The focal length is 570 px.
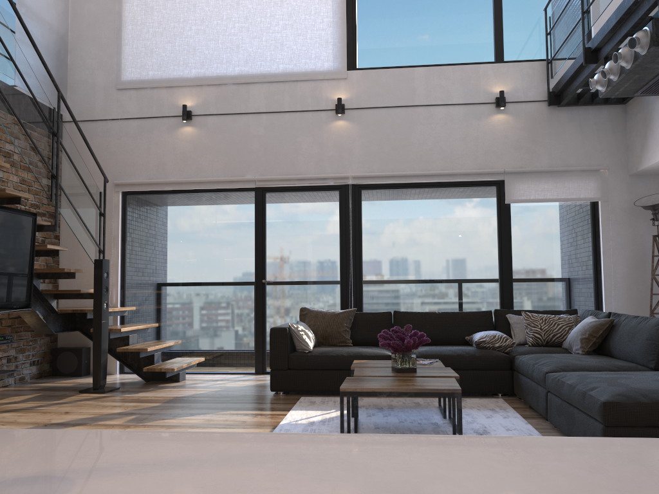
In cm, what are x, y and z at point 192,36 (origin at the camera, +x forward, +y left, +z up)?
(644, 154, 248)

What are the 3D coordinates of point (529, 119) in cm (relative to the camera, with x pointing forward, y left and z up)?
(601, -211, 144)

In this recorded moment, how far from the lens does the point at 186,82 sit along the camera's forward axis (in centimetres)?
642

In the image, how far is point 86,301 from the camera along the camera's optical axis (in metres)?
6.38

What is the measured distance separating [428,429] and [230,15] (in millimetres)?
5041

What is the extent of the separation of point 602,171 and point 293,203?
3262 mm

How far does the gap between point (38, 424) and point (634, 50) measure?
4.88m

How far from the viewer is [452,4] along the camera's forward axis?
246 inches

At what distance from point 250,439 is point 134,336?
5.62m

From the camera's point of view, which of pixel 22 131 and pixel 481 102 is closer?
pixel 22 131

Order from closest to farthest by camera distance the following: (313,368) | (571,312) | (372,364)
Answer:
(372,364)
(313,368)
(571,312)

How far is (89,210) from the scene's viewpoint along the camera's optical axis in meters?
5.25

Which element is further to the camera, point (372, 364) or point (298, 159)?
point (298, 159)

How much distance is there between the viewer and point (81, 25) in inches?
260

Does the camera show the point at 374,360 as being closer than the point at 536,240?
Yes

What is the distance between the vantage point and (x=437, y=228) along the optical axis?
612 cm

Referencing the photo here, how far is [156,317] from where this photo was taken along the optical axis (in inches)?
250

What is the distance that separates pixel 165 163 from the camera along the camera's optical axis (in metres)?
6.39

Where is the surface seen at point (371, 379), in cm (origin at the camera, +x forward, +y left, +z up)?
(340, -25, -74)

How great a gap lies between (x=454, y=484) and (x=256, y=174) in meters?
5.97

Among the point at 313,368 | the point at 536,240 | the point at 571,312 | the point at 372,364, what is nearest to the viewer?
the point at 372,364

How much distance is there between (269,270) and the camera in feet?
20.6

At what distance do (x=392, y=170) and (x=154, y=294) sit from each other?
9.75 feet
